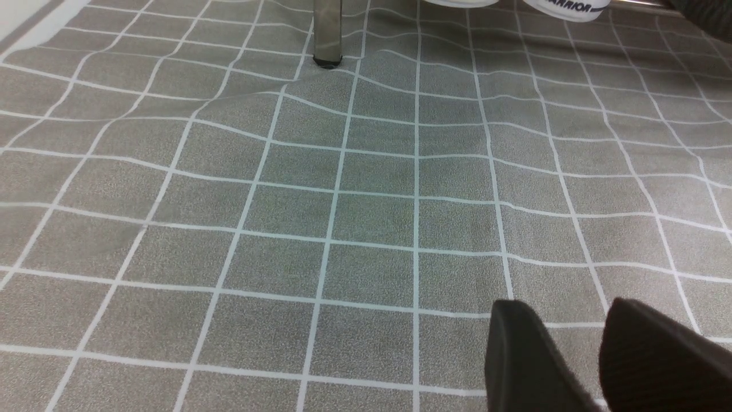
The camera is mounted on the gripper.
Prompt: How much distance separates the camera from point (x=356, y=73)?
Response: 41.0 centimetres

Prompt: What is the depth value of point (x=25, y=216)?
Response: 27.3 centimetres

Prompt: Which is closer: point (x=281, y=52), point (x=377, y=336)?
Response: point (x=377, y=336)

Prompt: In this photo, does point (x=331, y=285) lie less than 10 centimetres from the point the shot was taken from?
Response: no

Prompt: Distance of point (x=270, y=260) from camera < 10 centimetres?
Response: no

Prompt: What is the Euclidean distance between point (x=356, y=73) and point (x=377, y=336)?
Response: 24.0 centimetres

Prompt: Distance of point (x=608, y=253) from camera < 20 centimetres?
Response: no

